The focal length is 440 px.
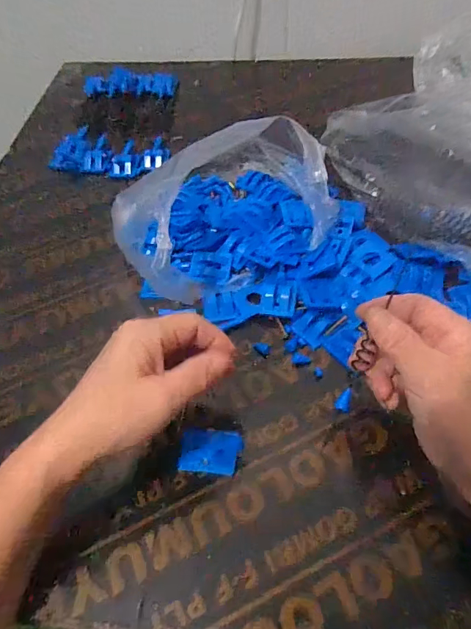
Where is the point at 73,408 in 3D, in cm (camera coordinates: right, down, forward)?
(-9.6, 5.6, 26.1)

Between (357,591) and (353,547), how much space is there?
1.05 inches

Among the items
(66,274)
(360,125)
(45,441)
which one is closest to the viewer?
(45,441)

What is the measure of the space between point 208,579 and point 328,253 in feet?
0.996

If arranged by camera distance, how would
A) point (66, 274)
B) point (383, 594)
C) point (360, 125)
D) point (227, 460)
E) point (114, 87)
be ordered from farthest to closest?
point (114, 87) > point (360, 125) > point (66, 274) > point (227, 460) > point (383, 594)

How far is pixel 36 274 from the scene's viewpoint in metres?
0.458

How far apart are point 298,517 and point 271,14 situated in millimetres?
762

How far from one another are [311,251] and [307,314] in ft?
0.239

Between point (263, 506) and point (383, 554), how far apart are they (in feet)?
0.290

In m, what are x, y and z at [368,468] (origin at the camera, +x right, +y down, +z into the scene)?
(0.103, 0.119, 0.342)

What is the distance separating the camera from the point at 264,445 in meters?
0.357

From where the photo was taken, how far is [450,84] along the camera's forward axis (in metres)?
0.525

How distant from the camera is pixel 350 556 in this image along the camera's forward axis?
0.308 meters

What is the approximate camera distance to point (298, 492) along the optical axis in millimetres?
335

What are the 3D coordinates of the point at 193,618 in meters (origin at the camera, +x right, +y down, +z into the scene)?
(-0.028, 0.201, 0.293)

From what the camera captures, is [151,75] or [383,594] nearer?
[383,594]

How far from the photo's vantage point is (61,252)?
48.8cm

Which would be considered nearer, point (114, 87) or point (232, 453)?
point (232, 453)

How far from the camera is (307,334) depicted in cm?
41.2

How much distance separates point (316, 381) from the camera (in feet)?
1.282

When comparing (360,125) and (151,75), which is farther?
(151,75)

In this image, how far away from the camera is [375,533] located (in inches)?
12.33

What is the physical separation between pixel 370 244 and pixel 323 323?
0.109 metres
